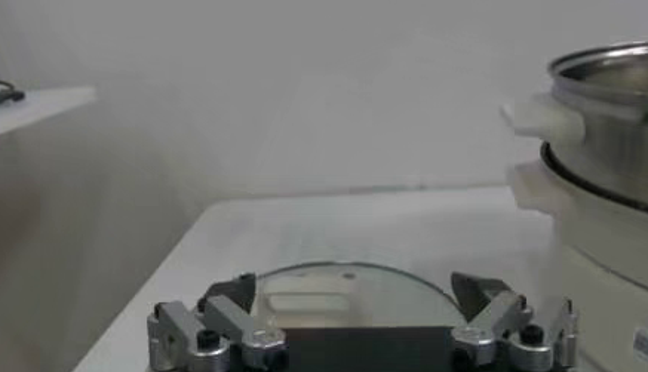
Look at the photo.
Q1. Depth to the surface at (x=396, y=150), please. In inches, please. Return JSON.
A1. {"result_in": 28.8}

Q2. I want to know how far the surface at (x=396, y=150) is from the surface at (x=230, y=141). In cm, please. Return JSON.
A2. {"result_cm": 25.7}

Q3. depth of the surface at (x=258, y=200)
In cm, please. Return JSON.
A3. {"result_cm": 76.6}

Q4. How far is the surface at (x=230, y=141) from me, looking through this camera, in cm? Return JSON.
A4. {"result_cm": 76.1}

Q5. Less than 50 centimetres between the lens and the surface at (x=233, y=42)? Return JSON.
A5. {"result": false}

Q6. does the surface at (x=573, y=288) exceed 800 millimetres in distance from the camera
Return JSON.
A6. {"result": false}

